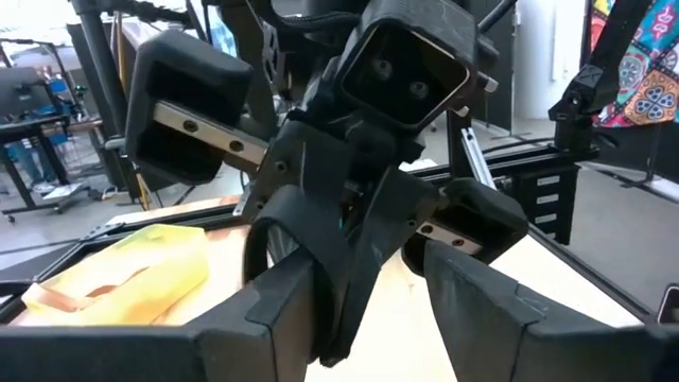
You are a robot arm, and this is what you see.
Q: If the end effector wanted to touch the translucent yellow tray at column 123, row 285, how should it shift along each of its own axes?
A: Left 10.4 in, down 7.0 in, forward 9.3 in
